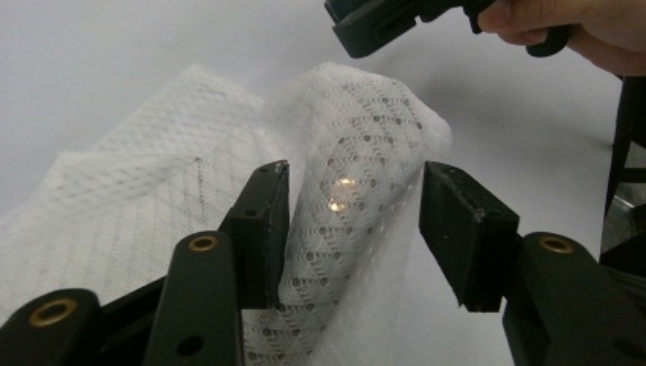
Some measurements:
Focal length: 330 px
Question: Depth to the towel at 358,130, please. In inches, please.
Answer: approx. 4.0 in

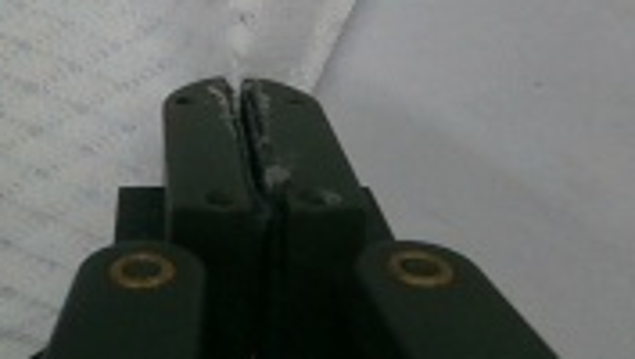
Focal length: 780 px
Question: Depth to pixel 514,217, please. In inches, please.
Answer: approx. 4.4 in

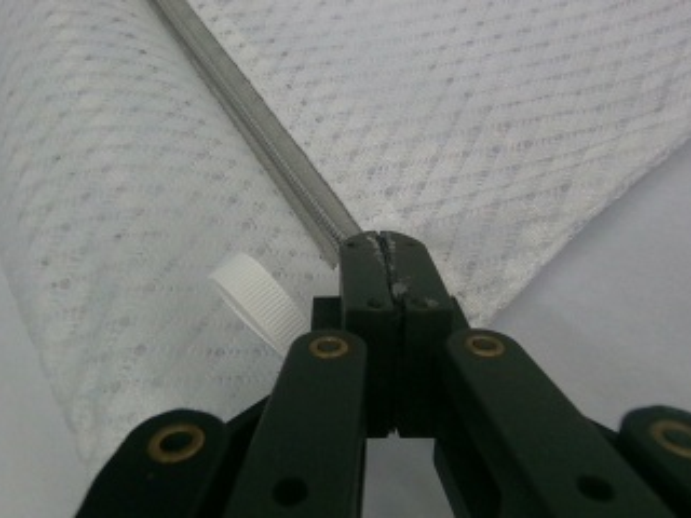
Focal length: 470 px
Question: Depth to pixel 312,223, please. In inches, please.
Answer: approx. 4.0 in

